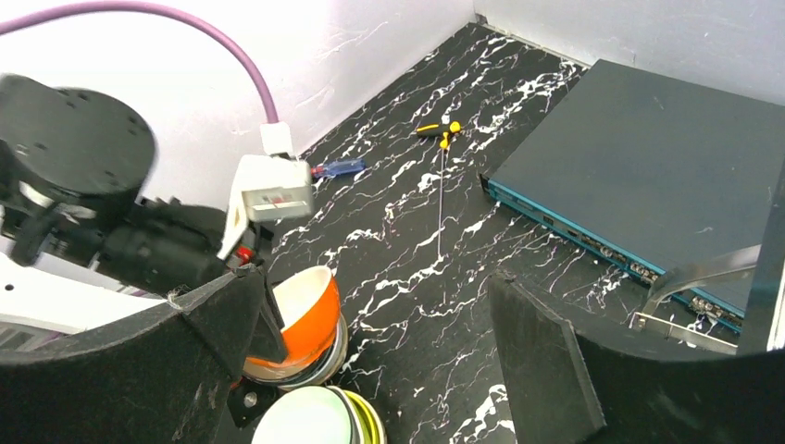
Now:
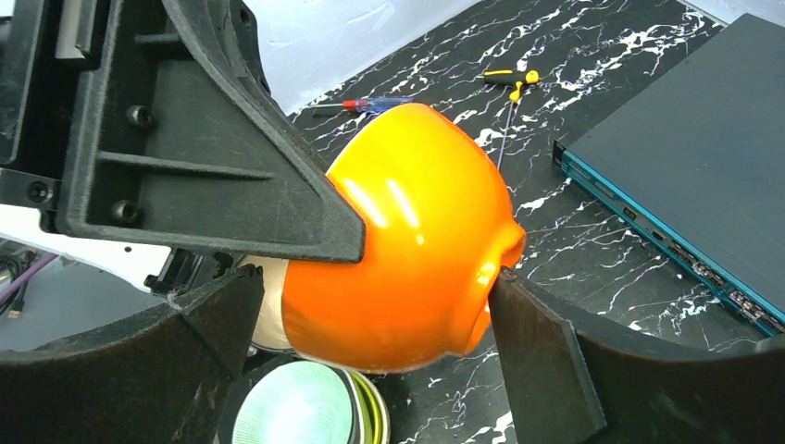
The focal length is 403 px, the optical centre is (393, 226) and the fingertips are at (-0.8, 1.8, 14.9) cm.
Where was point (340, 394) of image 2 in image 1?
[340, 415]
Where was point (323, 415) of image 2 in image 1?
[327, 432]
